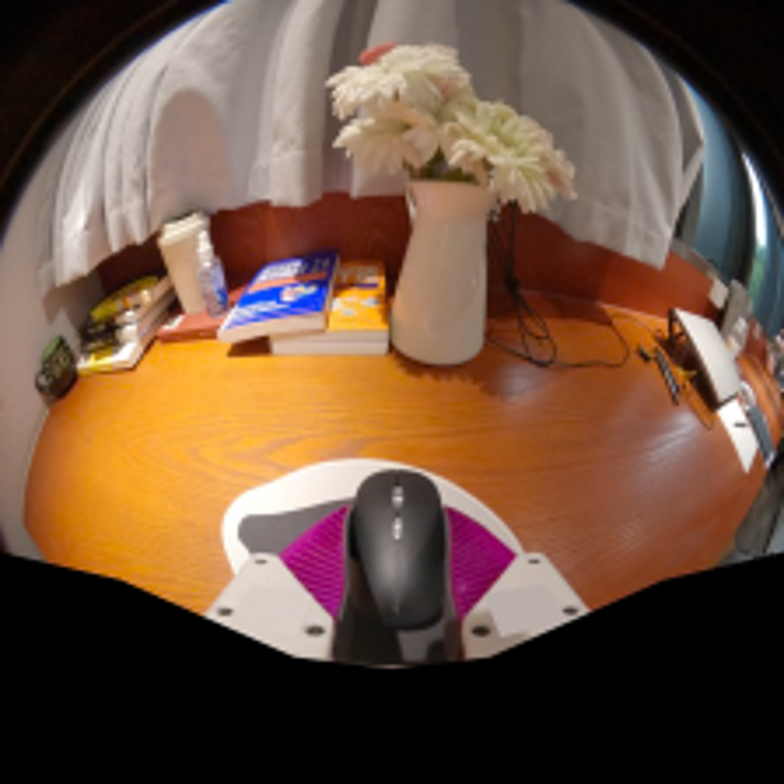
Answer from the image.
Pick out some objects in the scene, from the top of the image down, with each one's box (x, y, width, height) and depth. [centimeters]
- white flower: [336, 102, 105, 73], 19.0 cm
- white flower: [444, 102, 134, 112], 15.9 cm
- white ceramic vase: [392, 182, 102, 182], 33.0 cm
- black cable: [486, 203, 144, 165], 46.0 cm
- white paper cup: [158, 214, 52, 101], 31.4 cm
- clear plastic bottle: [196, 231, 32, 84], 35.5 cm
- blue book: [217, 248, 123, 95], 38.0 cm

